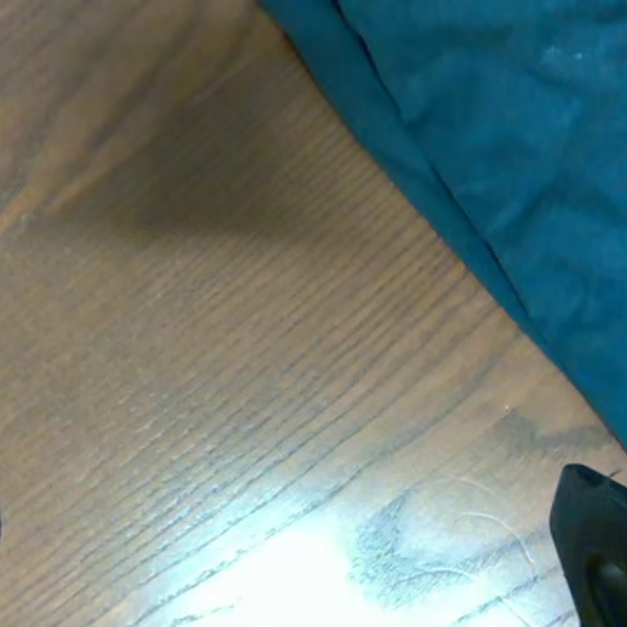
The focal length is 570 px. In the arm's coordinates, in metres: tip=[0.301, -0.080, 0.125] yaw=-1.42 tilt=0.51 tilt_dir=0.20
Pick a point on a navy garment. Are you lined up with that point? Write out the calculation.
Navy garment: pixel (598, 131)
Going straight down, the gripper lands at: (281, 422)
Error right in the picture ≈ 0.129 m
Error up in the picture ≈ 0.118 m
Picture right, in the arm's axes = (cos(yaw), sin(yaw)) = (cos(-1.42), sin(-1.42)) = (0.150, -0.989)
Picture up, in the arm's axes = (-sin(yaw), cos(yaw)) = (0.989, 0.150)
Move = error right * picture right + error up * picture up = 0.129 * (0.150, -0.989) + 0.118 * (0.989, 0.150) = (0.136, -0.110) m
Target = tip + move = (0.301, -0.080) + (0.136, -0.110) = (0.437, -0.190) m
Distance to move = sqrt(0.136^2 + (-0.110)^2) = 0.175 m
Lined up (within 0.02 m)? 0.175 >= 0.02, so no
